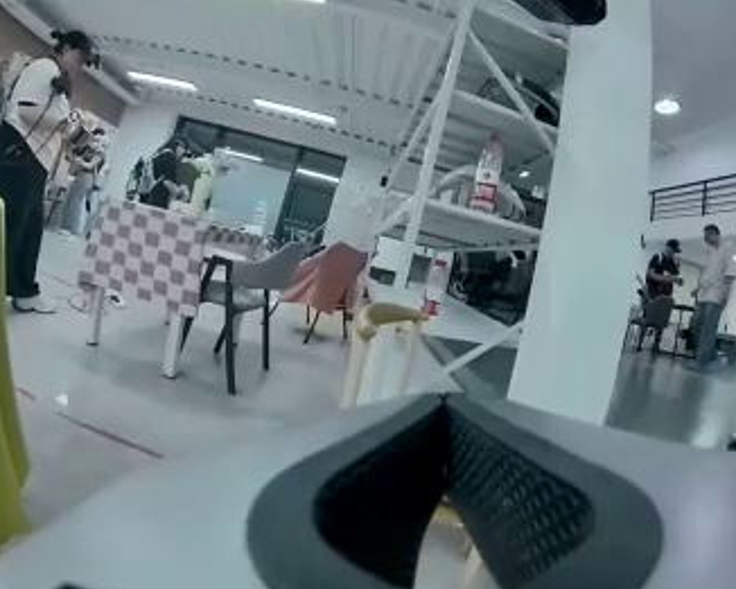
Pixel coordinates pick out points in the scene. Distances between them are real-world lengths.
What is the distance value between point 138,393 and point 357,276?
1.88 meters

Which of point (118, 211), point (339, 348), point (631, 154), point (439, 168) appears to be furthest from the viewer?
point (339, 348)

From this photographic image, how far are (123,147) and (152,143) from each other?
1.761 feet

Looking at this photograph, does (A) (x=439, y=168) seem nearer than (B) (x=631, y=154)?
No

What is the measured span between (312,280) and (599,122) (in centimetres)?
229.9

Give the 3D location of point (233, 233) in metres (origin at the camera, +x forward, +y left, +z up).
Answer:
(1.795, 0.723, 0.308)

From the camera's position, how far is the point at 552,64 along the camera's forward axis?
118.0cm

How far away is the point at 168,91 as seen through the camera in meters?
4.57

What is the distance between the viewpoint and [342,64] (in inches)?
133.03

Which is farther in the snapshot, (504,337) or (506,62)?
(506,62)

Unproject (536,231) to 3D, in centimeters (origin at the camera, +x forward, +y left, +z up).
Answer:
(109.5, -59.3, 21.4)

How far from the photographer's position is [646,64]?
77.1 centimetres

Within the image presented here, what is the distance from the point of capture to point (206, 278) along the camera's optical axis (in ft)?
5.21

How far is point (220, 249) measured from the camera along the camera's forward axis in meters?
1.72

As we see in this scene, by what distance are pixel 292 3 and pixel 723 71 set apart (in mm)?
6588

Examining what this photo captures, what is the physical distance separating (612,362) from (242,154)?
5.44 meters

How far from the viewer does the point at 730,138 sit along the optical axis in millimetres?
3909

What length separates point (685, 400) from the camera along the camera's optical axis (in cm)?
201.7

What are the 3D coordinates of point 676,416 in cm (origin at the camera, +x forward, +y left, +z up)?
(171.4, -198.8, -92.3)

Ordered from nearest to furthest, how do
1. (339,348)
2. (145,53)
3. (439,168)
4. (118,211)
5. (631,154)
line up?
1. (631,154)
2. (118,211)
3. (439,168)
4. (339,348)
5. (145,53)

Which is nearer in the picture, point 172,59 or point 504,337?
point 504,337

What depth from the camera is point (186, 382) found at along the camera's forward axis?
5.275 feet

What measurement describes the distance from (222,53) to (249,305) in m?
3.82
